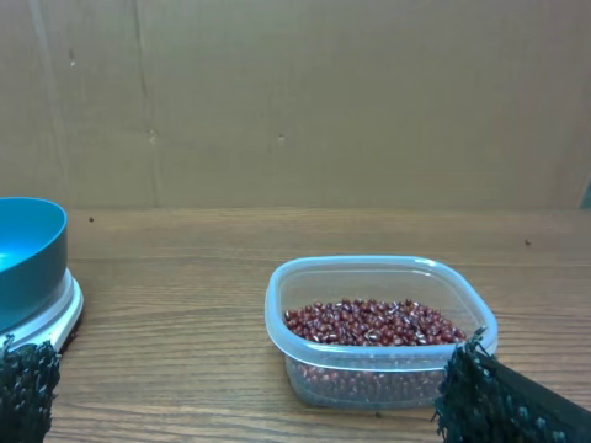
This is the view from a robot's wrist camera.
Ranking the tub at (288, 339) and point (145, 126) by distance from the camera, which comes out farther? Point (145, 126)
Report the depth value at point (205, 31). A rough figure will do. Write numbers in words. Fifty-two centimetres
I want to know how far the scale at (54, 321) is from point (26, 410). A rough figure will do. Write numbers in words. Thirty-one centimetres
